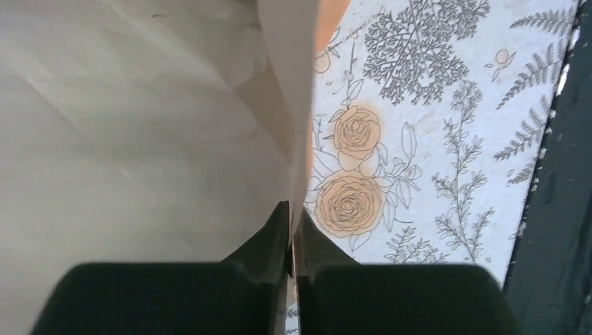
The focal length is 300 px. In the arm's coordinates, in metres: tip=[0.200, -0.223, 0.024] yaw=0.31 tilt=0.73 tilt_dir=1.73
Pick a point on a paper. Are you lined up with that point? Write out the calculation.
Paper: pixel (149, 170)
Going straight down, the gripper lands at: (290, 201)
Error right in the picture ~ -0.072 m
Error up in the picture ~ 0.019 m
Picture right, in the arm's axes = (cos(yaw), sin(yaw)) = (cos(0.31), sin(0.31)) = (0.952, 0.305)
Picture up, in the arm's axes = (-sin(yaw), cos(yaw)) = (-0.305, 0.952)
Move = error right * picture right + error up * picture up = -0.072 * (0.952, 0.305) + 0.019 * (-0.305, 0.952) = (-0.074, -0.004) m
Target = tip + move = (0.200, -0.223) + (-0.074, -0.004) = (0.126, -0.227) m
Length of the move = sqrt((-0.074)**2 + (-0.004)**2) = 0.074 m
Lined up (within 0.02 m)? 0.074 >= 0.02, so no
